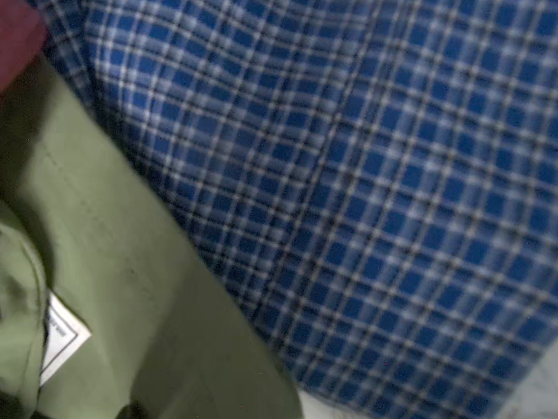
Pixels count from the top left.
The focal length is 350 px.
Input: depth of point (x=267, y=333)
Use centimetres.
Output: 8.0
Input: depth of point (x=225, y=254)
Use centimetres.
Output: 8.0
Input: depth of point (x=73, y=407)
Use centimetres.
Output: 10.3
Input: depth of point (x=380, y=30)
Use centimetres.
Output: 8.3
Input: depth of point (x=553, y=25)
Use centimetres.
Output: 8.4
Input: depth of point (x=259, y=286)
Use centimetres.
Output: 8.0
